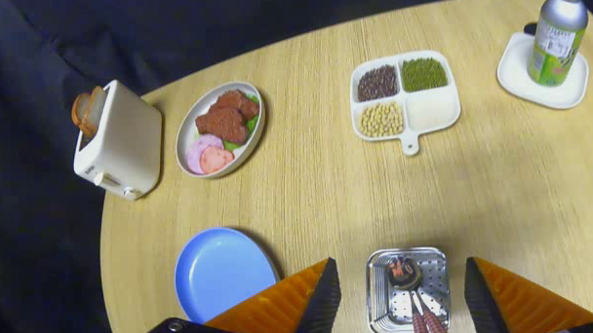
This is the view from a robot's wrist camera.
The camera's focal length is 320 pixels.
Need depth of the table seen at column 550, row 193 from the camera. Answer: 0.286 m
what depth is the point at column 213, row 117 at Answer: 0.574 m
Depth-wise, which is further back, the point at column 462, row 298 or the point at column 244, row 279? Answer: The point at column 244, row 279
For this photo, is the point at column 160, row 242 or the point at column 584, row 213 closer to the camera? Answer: The point at column 584, row 213
